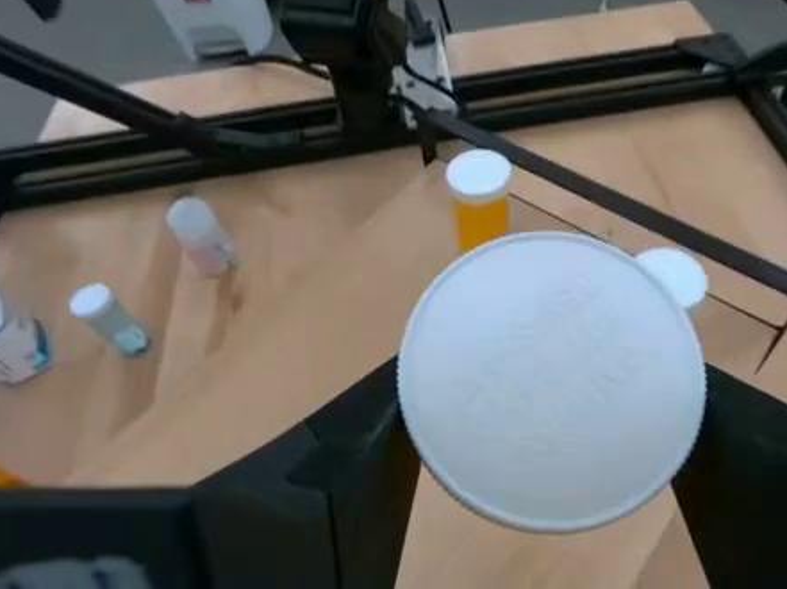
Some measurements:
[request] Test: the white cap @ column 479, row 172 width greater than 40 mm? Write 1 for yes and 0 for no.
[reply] 0
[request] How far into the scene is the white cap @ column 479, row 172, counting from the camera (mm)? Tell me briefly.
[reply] The white cap @ column 479, row 172 sits about 231 mm away.
